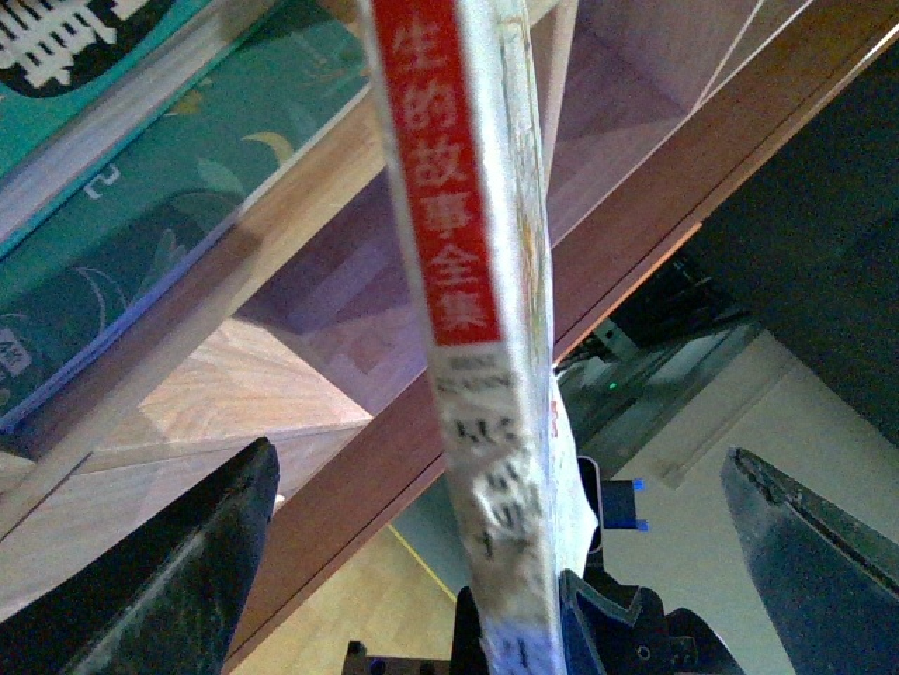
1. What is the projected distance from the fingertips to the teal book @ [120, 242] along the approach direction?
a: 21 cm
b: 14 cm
b
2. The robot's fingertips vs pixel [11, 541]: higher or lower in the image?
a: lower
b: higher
b
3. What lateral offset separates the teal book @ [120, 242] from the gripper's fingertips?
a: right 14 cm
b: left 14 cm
b
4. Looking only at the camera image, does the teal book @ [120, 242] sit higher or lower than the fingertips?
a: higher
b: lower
a
